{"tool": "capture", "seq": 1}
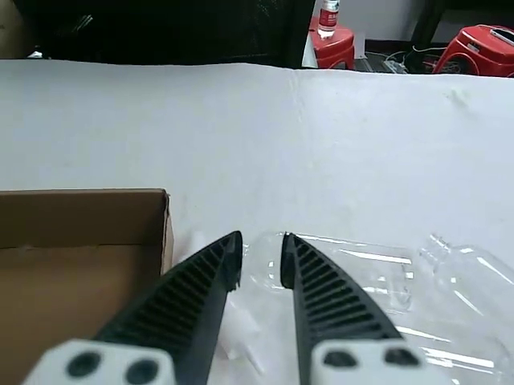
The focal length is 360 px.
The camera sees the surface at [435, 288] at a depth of two hundred fifty-seven millimetres.
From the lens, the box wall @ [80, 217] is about two hundred thirty-one millimetres away.
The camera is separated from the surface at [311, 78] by four hundred sixty-one millimetres.
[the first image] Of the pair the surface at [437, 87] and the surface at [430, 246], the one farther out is the surface at [437, 87].
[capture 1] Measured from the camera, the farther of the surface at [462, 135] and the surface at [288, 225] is the surface at [462, 135].
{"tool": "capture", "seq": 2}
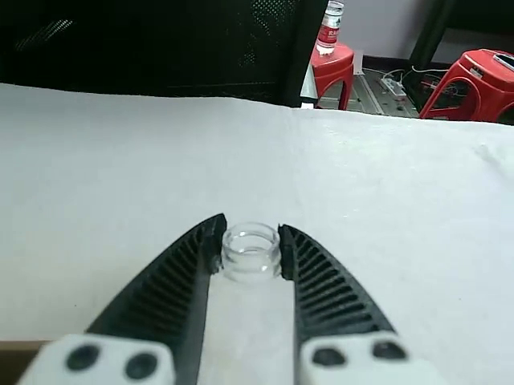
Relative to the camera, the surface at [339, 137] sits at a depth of three hundred fifty-four millimetres.
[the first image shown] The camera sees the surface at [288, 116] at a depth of three hundred ninety-three millimetres.
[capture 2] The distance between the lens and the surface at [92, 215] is two hundred forty-five millimetres.
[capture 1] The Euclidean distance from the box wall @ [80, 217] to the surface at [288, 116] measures two hundred thirty-eight millimetres.
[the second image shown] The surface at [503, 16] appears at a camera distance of one thousand seven hundred forty-five millimetres.
